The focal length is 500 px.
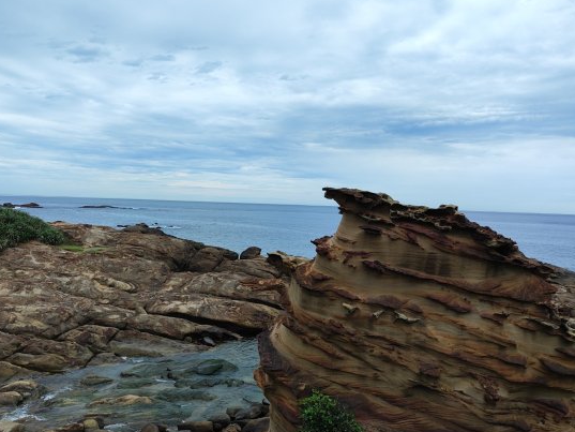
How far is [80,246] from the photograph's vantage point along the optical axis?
1283 inches

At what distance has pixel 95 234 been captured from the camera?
3459 cm

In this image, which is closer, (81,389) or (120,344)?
(81,389)

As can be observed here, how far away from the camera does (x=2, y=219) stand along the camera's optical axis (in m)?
31.6

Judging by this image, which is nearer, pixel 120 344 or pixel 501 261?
pixel 501 261

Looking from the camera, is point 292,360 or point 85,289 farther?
point 85,289

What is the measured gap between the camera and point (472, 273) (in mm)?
9878

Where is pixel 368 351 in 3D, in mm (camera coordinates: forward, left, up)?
(10060, -1642, -2725)

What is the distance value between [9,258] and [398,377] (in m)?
25.5

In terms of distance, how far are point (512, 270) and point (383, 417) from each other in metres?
3.83

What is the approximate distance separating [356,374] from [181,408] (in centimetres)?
988

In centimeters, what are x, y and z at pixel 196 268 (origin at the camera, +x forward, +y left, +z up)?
(3353, 614, -355)

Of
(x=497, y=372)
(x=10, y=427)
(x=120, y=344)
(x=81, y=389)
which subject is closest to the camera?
(x=497, y=372)

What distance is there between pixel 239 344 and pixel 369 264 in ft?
54.7

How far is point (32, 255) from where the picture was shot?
28668 mm

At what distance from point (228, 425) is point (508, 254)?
1069cm

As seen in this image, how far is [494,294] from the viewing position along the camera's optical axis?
9717 mm

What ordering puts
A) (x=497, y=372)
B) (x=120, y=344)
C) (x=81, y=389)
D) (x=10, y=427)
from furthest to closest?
(x=120, y=344), (x=81, y=389), (x=10, y=427), (x=497, y=372)

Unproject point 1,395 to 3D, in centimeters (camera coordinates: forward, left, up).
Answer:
(1704, 984, -616)

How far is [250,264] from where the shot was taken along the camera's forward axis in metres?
33.3

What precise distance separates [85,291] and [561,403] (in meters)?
22.7

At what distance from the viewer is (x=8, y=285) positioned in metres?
24.3

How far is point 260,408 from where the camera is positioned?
1712 cm
